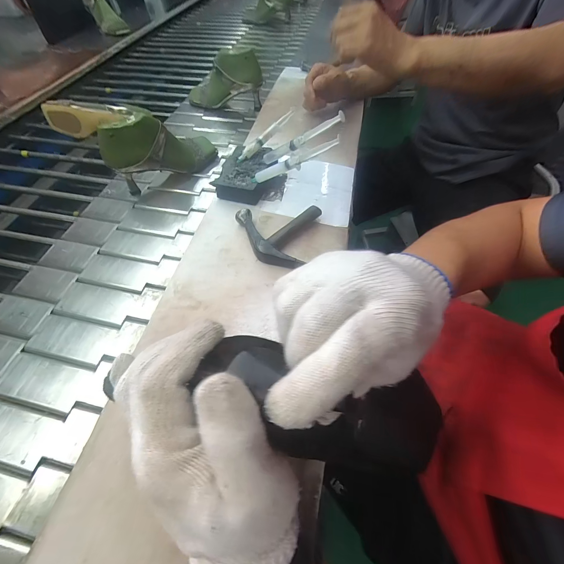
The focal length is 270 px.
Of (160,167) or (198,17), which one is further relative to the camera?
(198,17)

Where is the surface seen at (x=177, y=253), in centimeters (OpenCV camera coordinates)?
(-19.1, -5.3, 49.5)

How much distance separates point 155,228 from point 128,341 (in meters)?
0.246

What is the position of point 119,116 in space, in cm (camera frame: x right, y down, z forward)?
(-42.2, -43.1, 69.8)

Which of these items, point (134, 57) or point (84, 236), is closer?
point (84, 236)

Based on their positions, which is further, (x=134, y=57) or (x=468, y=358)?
(x=134, y=57)

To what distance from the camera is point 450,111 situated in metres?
0.695

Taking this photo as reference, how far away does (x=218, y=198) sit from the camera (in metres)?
0.491

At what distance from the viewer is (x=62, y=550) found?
0.237 m

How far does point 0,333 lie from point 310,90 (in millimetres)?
737

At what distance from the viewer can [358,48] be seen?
1.366 feet

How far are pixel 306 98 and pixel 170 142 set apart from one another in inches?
12.85

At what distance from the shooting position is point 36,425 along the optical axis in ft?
1.134

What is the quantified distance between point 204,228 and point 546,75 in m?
0.620

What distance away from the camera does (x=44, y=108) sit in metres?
0.695

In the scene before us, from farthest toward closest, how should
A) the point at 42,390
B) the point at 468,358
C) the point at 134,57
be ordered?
the point at 134,57 > the point at 468,358 > the point at 42,390

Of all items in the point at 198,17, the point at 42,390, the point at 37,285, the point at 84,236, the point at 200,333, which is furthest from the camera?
the point at 198,17

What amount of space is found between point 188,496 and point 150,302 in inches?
14.07

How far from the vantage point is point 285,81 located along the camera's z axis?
29.75 inches

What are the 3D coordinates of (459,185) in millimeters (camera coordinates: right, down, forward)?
(490, -266, 727)

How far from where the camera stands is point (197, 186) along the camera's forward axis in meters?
0.618

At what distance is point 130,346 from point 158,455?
0.312 meters

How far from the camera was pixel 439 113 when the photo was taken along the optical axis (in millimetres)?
725
